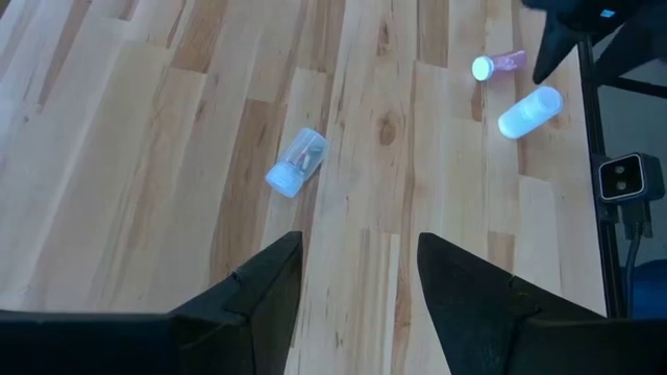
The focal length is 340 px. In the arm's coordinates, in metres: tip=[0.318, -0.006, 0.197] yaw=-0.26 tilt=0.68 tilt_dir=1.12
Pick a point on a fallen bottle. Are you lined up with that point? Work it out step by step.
Fallen bottle: pixel (296, 164)
Spot straight below the gripper: (312, 283)
Error right in the image: about -0.019 m
Error up in the image: about 0.104 m
Image right, in the arm's axes = (cos(yaw), sin(yaw)) = (cos(-0.26), sin(-0.26)) = (0.966, -0.257)
Image up, in the arm's axes = (-sin(yaw), cos(yaw)) = (0.257, 0.966)
Move = error right * image right + error up * image up = -0.019 * (0.966, -0.257) + 0.104 * (0.257, 0.966) = (0.008, 0.105) m
New position = tip + move = (0.318, -0.006) + (0.008, 0.105) = (0.326, 0.099) m
Length of the move = sqrt(0.008^2 + 0.105^2) = 0.105 m
Lined up (within 0.02 m)? 0.105 >= 0.02, so no
